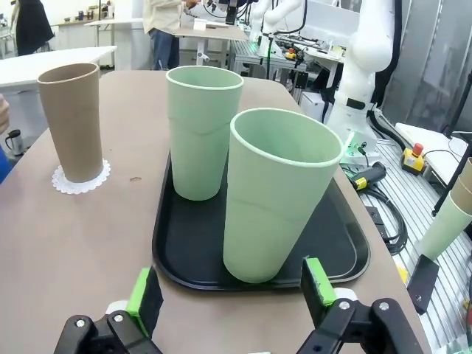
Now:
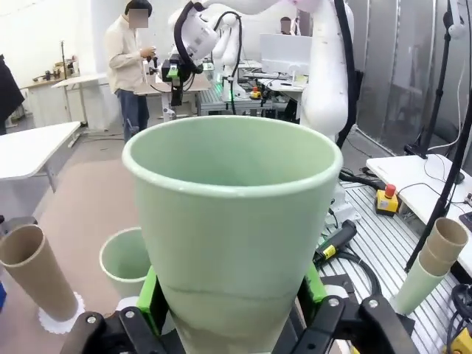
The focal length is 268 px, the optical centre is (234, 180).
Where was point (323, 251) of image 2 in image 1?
[355, 181]
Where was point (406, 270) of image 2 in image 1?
[433, 214]
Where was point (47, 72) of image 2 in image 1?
[80, 12]
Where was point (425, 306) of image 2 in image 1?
[447, 257]
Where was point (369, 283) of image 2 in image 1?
[396, 223]
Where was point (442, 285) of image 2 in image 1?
[460, 244]
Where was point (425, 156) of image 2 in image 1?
[450, 137]
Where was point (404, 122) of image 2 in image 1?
[427, 119]
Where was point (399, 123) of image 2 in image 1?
[422, 120]
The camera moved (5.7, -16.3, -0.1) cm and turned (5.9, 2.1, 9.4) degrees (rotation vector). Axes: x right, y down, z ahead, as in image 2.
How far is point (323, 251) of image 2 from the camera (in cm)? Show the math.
Same point in image 1: (355, 181)
Lens distortion: too large to triangulate
Estimated depth ≈ 64.6 cm
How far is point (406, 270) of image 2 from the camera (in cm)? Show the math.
Same point in image 1: (433, 214)
Lens distortion: too large to triangulate
Estimated depth ≈ 53.4 cm
